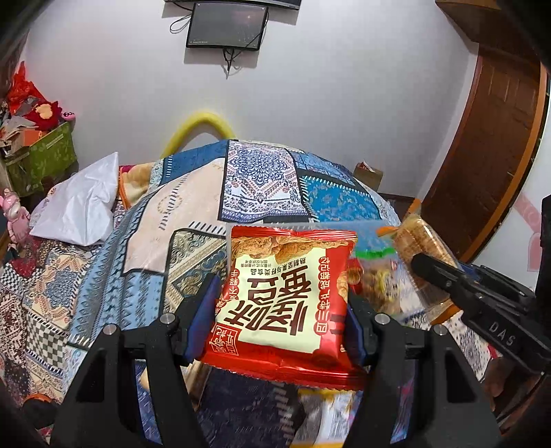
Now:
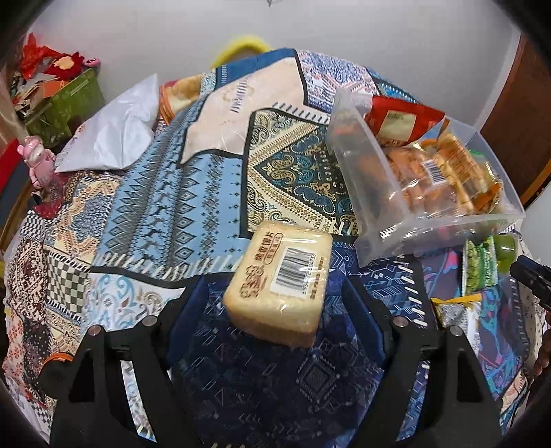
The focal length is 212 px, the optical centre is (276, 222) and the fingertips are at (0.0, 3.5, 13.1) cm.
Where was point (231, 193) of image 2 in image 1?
[152, 307]
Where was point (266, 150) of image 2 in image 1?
[182, 268]
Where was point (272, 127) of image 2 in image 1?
[188, 246]
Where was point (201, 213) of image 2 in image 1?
[135, 318]
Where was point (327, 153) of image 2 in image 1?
[226, 271]
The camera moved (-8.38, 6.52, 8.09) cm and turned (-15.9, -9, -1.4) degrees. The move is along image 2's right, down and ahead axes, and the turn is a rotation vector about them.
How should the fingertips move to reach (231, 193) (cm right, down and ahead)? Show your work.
Same point in image 1: (152, 307)
Lens distortion: too large to triangulate
Depth by eye ~ 19.5 cm
Right of the camera = (x - centre x) * depth / focal length = (231 - 276) * 19.5 / 212 = -4.1 cm
Down from the camera = (y - centre y) * depth / focal length = (193 - 222) * 19.5 / 212 = -2.7 cm
Offset = (right, down, depth) - fingertips = (-4.1, -2.7, 19.5) - (0.0, 3.5, 13.1) = (-4.1, -6.2, 6.4) cm
Between the fingers? no
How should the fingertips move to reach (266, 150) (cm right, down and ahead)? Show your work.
Same point in image 1: (182, 268)
Lens distortion: too large to triangulate
Depth by eye ~ 23.8 cm
Right of the camera ~ -1.1 cm
Down from the camera ~ -8.4 cm
Offset = (right, down, depth) - fingertips = (-1.1, -8.4, 23.8) - (0.0, 3.5, 13.1) = (-1.1, -11.9, 10.7) cm
Between the fingers? no
